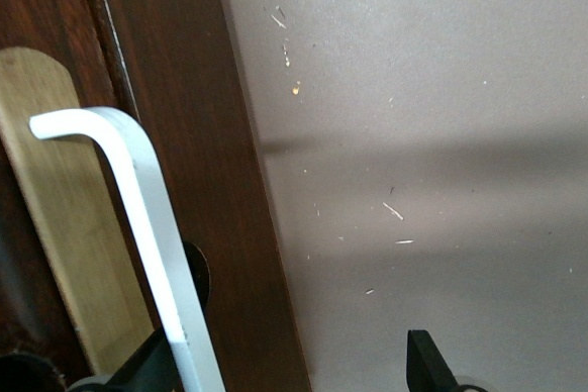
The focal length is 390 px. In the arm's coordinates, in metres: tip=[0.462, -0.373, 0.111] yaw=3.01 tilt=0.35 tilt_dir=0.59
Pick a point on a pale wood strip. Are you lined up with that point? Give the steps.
Pale wood strip: pixel (62, 236)
Where the gripper would land: (347, 227)
Offset right in the picture ~ -0.062 m
Offset up in the picture ~ 0.058 m (measured in the arm's xy plane; from this camera angle, the point appears below the landing spot)
Picture right, in the arm's axes = (cos(yaw), sin(yaw)) = (cos(3.01), sin(3.01)) = (-0.991, 0.131)
Picture up, in the arm's axes = (-sin(yaw), cos(yaw)) = (-0.131, -0.991)
Move = offset right * picture right + offset up * picture up = -0.062 * (-0.991, 0.131) + 0.058 * (-0.131, -0.991) = (0.054, -0.066) m
Target = tip + move = (0.462, -0.373) + (0.054, -0.066) = (0.516, -0.439) m
Length of the move = sqrt(0.054**2 + (-0.066)**2) = 0.085 m
Lined up (within 0.02 m)? 0.085 >= 0.02, so no
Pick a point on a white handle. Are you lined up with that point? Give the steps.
White handle: pixel (143, 236)
Where the gripper would land: (347, 227)
Offset right in the picture ~ -0.035 m
Offset up in the picture ~ 0.059 m (measured in the arm's xy plane; from this camera angle, the point appears below the landing spot)
Picture right, in the arm's axes = (cos(yaw), sin(yaw)) = (cos(3.01), sin(3.01)) = (-0.991, 0.131)
Picture up, in the arm's axes = (-sin(yaw), cos(yaw)) = (-0.131, -0.991)
Move = offset right * picture right + offset up * picture up = -0.035 * (-0.991, 0.131) + 0.059 * (-0.131, -0.991) = (0.027, -0.063) m
Target = tip + move = (0.462, -0.373) + (0.027, -0.063) = (0.489, -0.436) m
Length of the move = sqrt(0.027**2 + (-0.063)**2) = 0.069 m
Lined up (within 0.02 m)? 0.069 >= 0.02, so no
